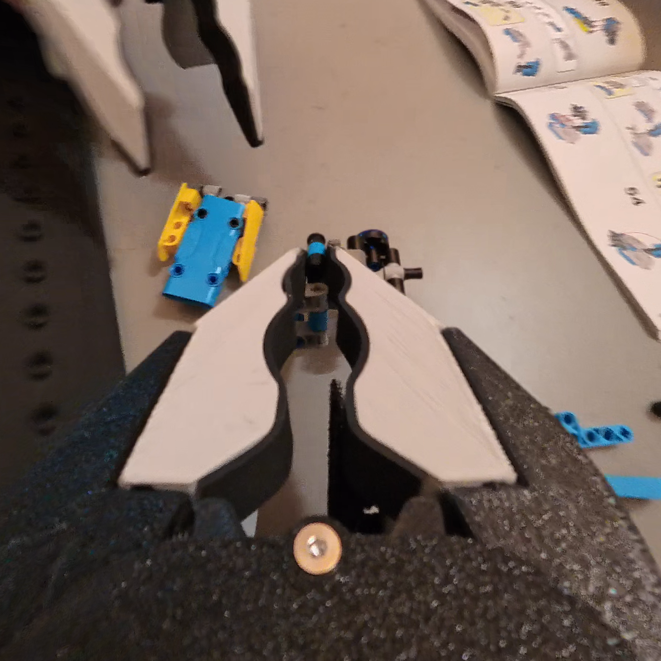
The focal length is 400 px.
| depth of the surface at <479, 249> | 22 cm. |
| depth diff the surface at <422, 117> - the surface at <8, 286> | 9 cm. |
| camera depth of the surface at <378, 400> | 8 cm. |
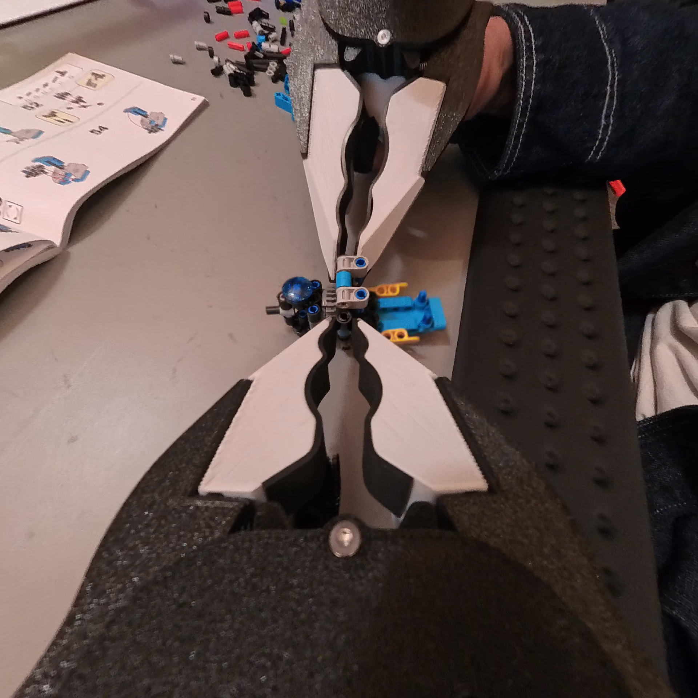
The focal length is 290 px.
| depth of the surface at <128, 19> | 29 cm. |
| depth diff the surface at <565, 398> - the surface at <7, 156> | -3 cm. |
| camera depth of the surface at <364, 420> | 17 cm. |
